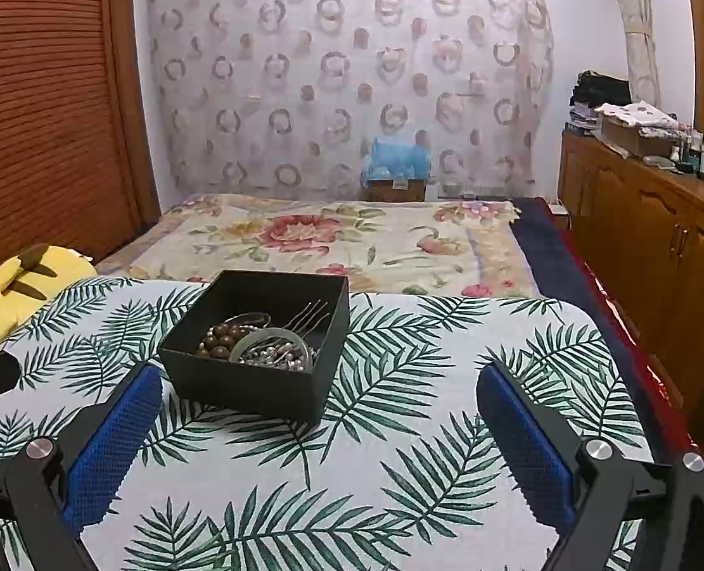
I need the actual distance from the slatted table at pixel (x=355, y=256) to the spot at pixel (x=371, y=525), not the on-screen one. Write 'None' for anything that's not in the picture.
None

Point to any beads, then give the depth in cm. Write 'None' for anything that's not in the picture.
(x=220, y=338), 32.9cm

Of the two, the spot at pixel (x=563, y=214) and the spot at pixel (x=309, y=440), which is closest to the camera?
The spot at pixel (x=309, y=440).

